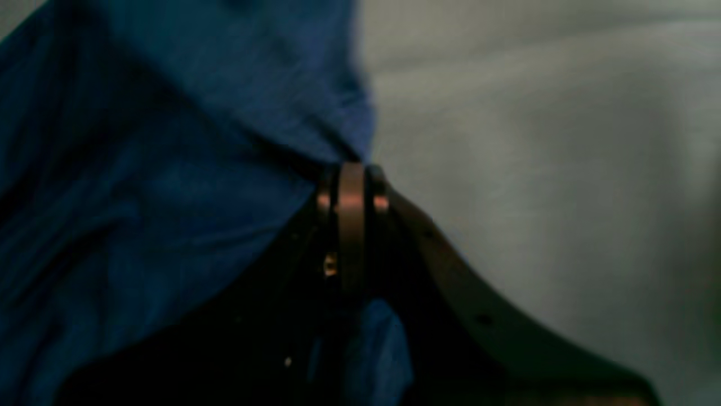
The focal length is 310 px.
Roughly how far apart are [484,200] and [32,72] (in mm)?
229

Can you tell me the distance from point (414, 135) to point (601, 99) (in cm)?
7.8

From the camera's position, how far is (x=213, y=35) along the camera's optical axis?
0.142 m

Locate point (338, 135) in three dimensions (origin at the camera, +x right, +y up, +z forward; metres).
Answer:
(-0.010, 0.028, 0.130)

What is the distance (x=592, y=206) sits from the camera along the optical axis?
0.408 feet

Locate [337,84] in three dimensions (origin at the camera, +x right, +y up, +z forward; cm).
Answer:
(-1.0, 5.2, 13.4)

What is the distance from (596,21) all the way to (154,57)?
0.649 feet

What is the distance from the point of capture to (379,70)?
0.140 m

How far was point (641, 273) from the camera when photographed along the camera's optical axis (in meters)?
0.120

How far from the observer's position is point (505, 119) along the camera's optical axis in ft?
0.429

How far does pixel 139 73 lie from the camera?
0.480ft

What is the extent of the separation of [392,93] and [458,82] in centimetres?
2.9

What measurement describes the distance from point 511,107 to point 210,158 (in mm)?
134

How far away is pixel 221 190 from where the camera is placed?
0.451ft

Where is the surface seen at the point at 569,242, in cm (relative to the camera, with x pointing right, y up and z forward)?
(8.4, -1.6, 12.4)

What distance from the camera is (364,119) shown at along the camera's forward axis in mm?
136

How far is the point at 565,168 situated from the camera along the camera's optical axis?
0.416 ft
